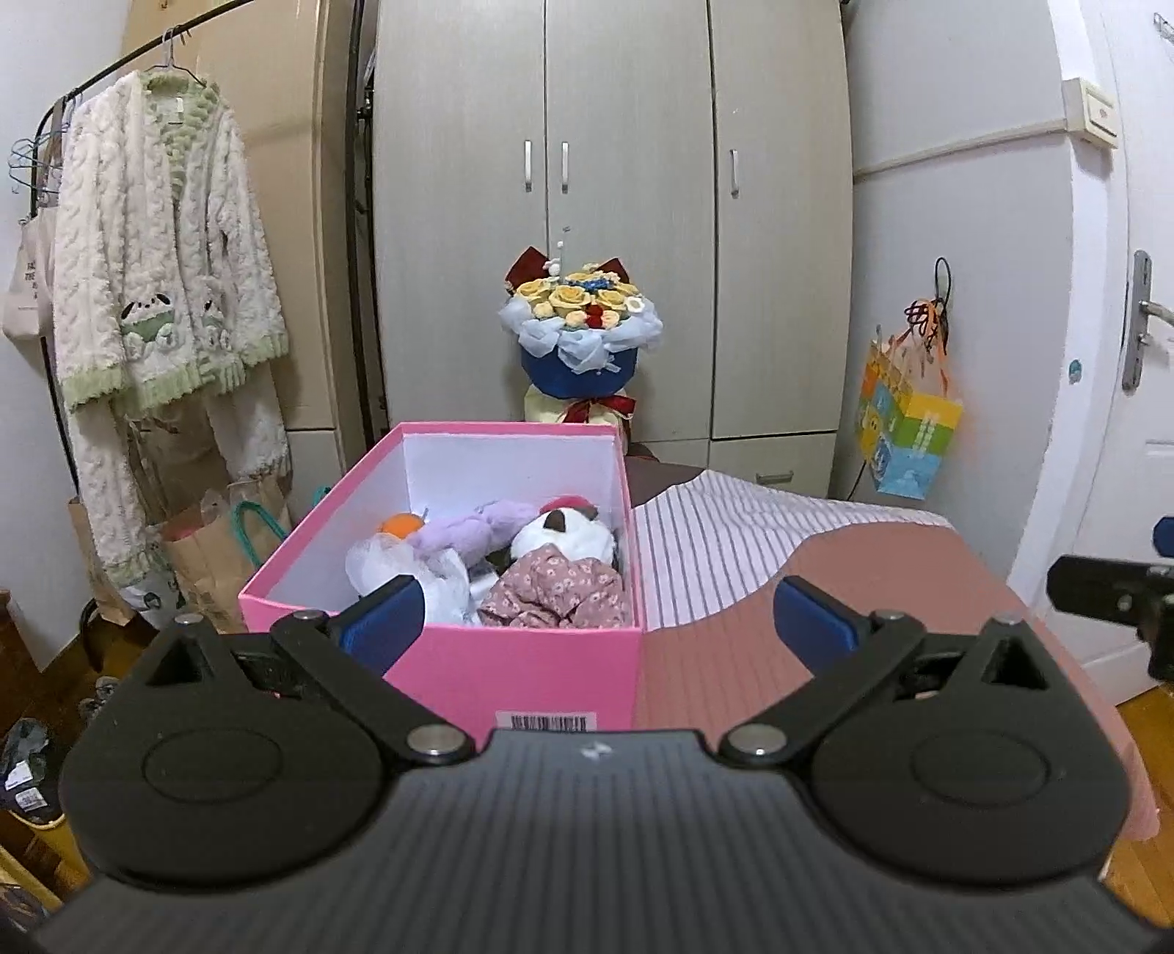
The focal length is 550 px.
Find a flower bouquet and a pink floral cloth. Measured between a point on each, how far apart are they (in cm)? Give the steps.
Flower bouquet: at (580, 326), depth ≈ 83.4 cm
Pink floral cloth: at (548, 591), depth ≈ 33.5 cm
Offset across the image ≈ 28.1 cm
Depth offset = 83.4 - 33.5 = 49.9 cm
Distance = √(offset across the image² + depth offset²) = √(28.1² + 49.9²) = 57.3 cm
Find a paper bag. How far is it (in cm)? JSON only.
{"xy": [210, 561], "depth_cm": 90.0}
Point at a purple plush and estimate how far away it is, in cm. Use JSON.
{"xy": [475, 534], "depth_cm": 37.4}
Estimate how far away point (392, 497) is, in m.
0.465
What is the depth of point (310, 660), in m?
0.075
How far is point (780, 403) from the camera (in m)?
1.220
